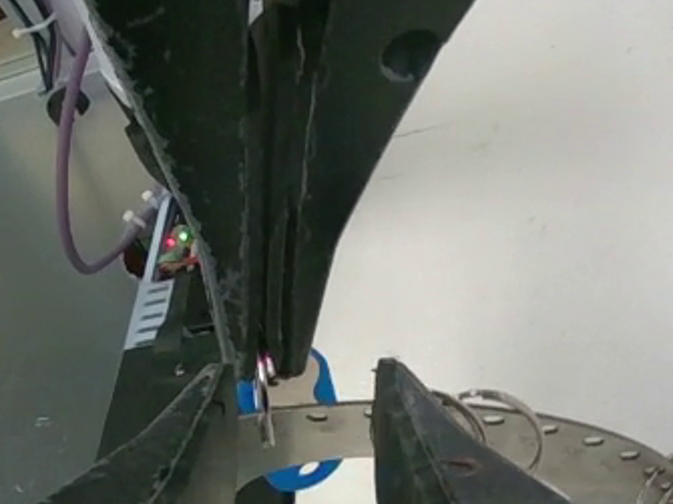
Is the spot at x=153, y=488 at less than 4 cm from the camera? No.
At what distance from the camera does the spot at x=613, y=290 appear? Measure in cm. About 48.0 cm.
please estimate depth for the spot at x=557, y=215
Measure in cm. About 52.9 cm.
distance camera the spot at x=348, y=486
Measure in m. About 0.455 m.
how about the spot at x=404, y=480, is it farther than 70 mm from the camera Yes.
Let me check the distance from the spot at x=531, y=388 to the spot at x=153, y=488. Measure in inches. About 15.4 in.
